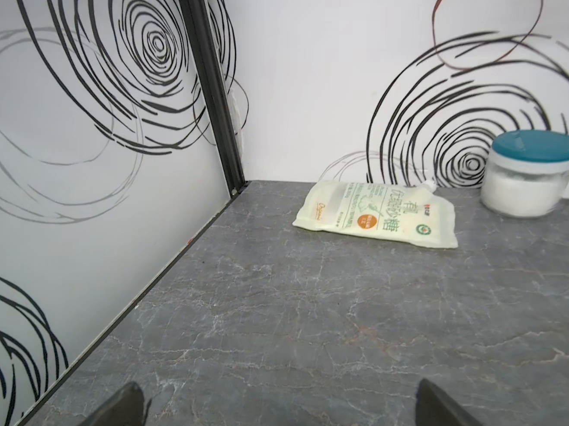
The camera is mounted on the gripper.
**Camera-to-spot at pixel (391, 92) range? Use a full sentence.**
The camera is separated from the spot at pixel (391, 92) by 482 mm.

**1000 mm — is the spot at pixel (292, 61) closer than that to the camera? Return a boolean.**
true

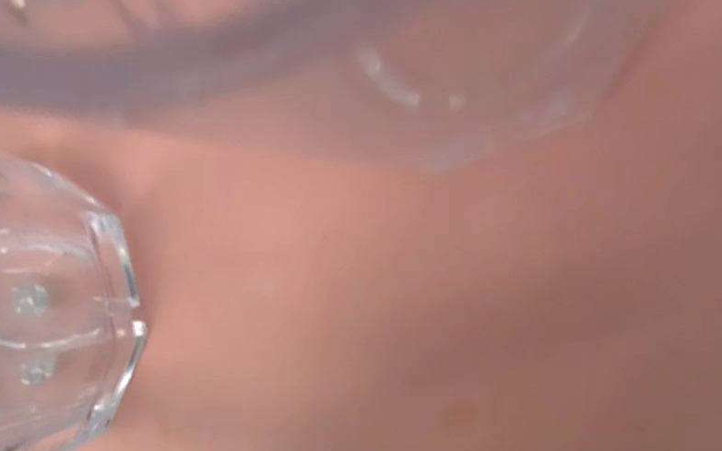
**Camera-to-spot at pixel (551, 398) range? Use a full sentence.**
The camera is separated from the spot at pixel (551, 398) by 108 mm.

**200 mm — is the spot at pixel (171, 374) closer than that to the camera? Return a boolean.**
true

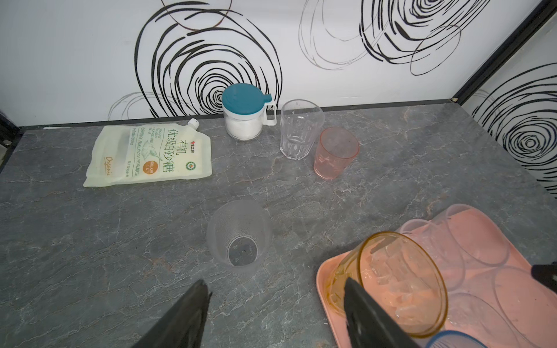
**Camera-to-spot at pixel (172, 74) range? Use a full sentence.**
The camera is separated from the spot at pixel (172, 74) by 416 mm.

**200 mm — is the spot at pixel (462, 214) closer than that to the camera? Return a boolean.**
false

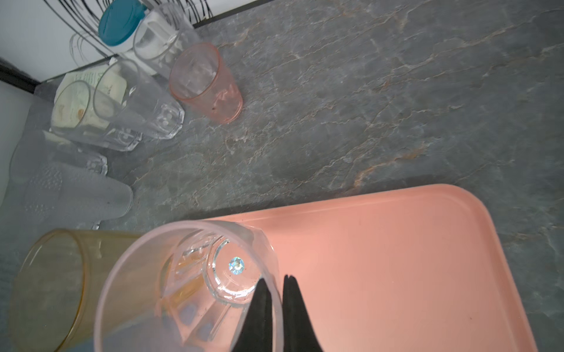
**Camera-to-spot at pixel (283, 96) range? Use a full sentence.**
The camera is separated from the spot at pixel (283, 96) by 284 mm.

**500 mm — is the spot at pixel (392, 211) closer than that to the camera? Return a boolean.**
true

